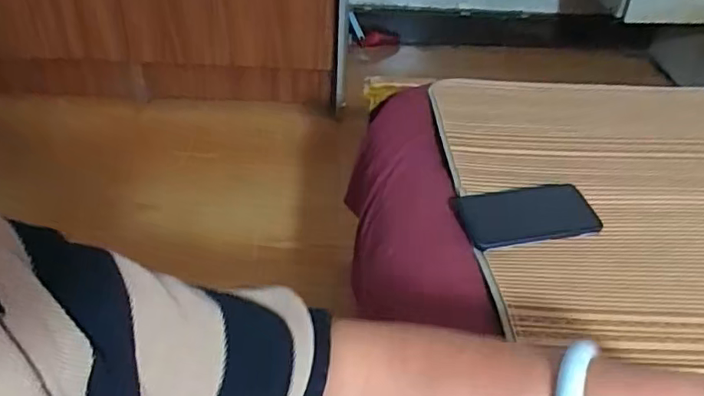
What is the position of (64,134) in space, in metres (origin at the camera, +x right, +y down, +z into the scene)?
(-0.827, -0.182, 1.647)

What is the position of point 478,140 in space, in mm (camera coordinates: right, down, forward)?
(177, -80, 799)

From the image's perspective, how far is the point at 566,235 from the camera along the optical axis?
64.5cm

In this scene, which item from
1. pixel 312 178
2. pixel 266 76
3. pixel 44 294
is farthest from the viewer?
pixel 266 76

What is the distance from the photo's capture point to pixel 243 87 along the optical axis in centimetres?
184.2

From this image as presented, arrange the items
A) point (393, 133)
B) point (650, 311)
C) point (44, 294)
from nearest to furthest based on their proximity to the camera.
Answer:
point (44, 294) → point (650, 311) → point (393, 133)

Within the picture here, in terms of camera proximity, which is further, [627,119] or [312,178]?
[312,178]

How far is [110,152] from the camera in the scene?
1.587 m

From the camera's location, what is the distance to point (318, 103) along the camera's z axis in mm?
1815

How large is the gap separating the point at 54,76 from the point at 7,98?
161mm

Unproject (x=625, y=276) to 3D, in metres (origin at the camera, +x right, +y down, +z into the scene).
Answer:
(0.291, 0.084, 0.608)

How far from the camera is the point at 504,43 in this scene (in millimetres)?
2086

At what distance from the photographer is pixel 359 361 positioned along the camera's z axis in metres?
0.341

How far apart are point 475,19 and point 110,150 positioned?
4.307 feet

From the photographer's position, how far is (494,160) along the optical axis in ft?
2.540

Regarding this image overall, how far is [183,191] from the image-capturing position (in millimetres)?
1484

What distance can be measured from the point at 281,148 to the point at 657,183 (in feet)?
3.314

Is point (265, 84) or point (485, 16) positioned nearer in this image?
point (265, 84)

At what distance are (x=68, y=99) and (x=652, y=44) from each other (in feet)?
6.061

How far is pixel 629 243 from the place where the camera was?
25.44 inches

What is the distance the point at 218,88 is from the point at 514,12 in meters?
1.054

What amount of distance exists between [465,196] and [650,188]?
0.244 meters
